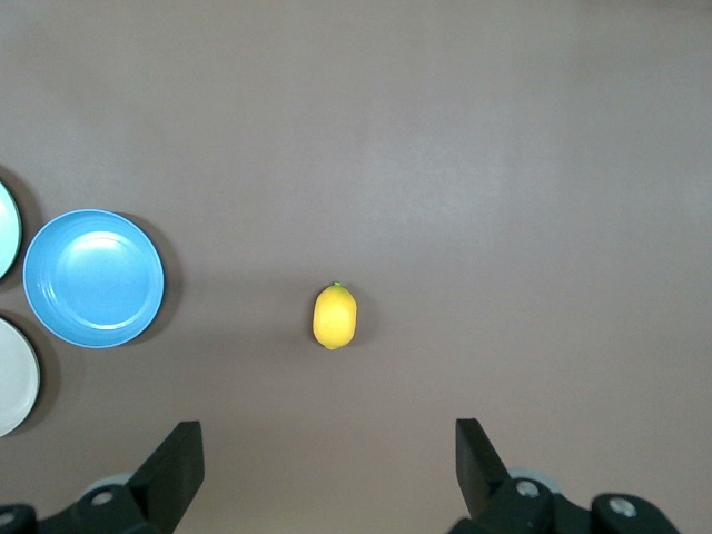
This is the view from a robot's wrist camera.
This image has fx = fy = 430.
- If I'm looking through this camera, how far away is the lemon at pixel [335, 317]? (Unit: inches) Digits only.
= 22.3
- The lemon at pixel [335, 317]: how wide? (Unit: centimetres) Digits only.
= 5.8
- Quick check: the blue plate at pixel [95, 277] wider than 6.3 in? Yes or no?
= yes
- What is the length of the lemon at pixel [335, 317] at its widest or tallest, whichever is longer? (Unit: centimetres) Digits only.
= 9.3
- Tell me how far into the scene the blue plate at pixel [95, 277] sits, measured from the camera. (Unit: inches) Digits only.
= 24.3
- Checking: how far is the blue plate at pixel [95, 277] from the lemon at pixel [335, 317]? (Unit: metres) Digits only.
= 0.359
